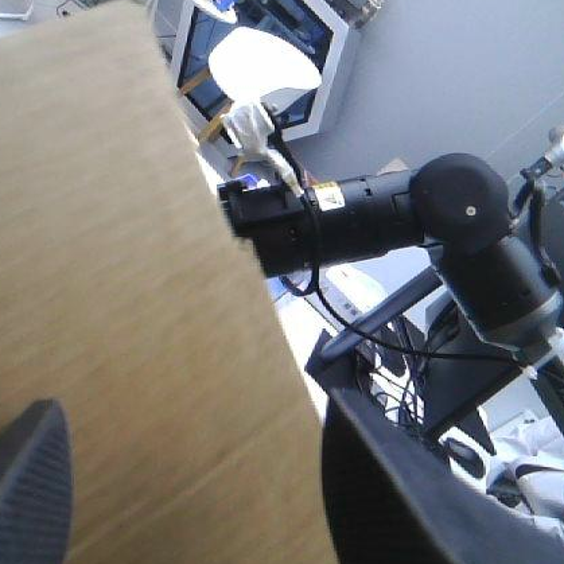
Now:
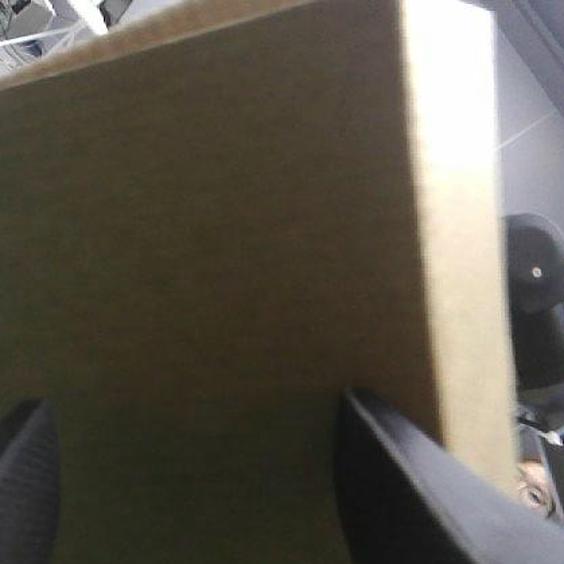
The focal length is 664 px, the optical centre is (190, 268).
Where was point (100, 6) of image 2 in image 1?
out of view
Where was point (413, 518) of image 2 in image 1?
on the gripper
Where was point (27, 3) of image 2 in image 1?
out of view
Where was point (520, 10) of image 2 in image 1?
out of view
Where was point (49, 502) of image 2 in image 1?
on the gripper
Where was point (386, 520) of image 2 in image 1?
on the gripper
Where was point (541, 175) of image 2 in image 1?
out of view
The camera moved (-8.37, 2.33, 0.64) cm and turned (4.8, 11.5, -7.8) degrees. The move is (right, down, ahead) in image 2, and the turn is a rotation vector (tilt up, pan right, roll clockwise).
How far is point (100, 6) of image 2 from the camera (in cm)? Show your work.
Match in image 1: out of view, so can't triangulate
Depth: about 336.8 cm
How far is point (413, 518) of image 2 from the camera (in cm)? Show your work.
Match in image 1: it moves with the camera, so can't triangulate
Depth: about 8.3 cm
